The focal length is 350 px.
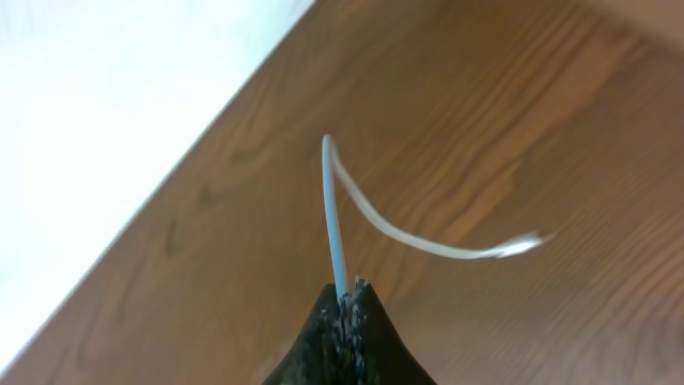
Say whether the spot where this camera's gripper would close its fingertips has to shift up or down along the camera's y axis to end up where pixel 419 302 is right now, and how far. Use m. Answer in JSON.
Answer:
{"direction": "down", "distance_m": 0.080}

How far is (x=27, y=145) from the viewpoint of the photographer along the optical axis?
0.364 meters

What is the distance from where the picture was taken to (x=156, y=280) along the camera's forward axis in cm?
49.9

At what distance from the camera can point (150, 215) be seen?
0.524 m

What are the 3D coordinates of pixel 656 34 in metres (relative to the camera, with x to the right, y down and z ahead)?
(0.288, -0.142, 0.313)

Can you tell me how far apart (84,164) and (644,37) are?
61.2 cm

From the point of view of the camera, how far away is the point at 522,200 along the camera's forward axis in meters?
0.337

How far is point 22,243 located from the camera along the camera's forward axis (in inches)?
17.34

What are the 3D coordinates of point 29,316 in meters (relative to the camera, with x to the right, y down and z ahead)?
(-0.484, 0.195, 0.538)

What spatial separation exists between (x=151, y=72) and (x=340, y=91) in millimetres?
220

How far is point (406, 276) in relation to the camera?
0.367 m

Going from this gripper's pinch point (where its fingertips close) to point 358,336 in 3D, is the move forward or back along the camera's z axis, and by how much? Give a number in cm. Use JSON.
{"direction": "back", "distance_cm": 2.8}

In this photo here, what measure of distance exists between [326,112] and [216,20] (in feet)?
0.538

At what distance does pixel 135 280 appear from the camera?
20.29 inches

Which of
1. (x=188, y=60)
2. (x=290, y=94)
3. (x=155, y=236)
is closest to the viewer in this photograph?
(x=188, y=60)

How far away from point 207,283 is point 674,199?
1.660 feet

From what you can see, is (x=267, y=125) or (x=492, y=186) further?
(x=267, y=125)

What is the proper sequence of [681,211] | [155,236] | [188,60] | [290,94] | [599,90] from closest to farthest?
[681,211] < [599,90] < [188,60] < [290,94] < [155,236]

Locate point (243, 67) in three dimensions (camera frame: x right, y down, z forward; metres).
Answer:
(-0.129, -0.166, 0.468)

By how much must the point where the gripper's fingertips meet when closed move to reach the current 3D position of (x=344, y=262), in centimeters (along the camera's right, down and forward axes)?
(0.7, 4.6, 30.1)

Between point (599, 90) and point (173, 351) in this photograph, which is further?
point (173, 351)

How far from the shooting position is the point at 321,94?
1.460 ft

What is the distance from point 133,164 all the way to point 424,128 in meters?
0.382

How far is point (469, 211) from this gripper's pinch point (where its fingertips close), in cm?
29.2

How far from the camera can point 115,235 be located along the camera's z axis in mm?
536

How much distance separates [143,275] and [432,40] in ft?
1.672

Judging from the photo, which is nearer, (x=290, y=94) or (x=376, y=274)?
(x=376, y=274)
